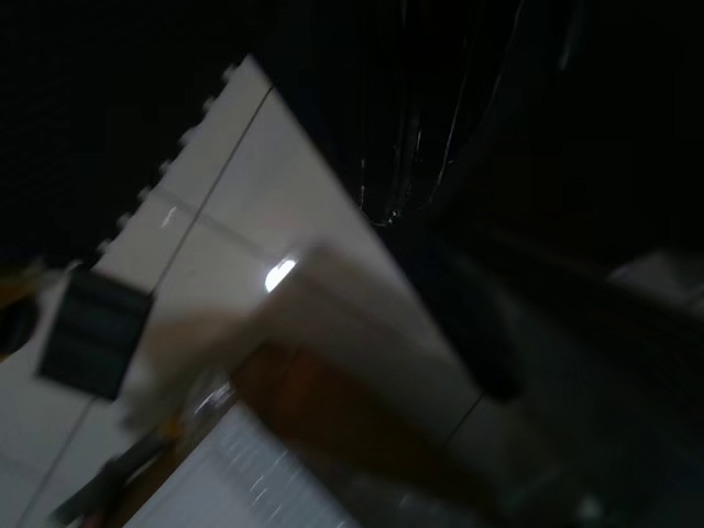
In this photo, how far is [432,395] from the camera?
0.78 metres

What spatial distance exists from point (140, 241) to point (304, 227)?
0.25 metres

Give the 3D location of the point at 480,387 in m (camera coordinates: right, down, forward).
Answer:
(0.230, 0.208, 0.783)

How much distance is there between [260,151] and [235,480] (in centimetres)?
45.6

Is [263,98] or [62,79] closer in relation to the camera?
[62,79]

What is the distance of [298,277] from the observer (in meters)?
0.69

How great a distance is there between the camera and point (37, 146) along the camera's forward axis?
1.558 ft

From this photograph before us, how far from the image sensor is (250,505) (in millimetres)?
352

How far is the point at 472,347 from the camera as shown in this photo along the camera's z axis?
2.475 feet

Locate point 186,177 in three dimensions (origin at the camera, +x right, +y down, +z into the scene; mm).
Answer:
(-249, -143, 645)

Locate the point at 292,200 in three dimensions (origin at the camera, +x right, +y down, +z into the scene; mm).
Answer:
(-93, -110, 661)

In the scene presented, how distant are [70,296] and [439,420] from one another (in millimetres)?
651

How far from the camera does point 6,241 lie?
52.3cm

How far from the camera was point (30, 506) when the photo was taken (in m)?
0.77

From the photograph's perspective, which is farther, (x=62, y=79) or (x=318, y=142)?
(x=318, y=142)

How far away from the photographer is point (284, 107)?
628 millimetres

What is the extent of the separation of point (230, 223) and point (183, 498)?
16.05 inches

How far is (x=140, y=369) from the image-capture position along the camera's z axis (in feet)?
2.36

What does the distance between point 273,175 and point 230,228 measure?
0.346 feet

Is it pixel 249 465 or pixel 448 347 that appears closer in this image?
pixel 249 465

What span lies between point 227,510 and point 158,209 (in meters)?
0.46
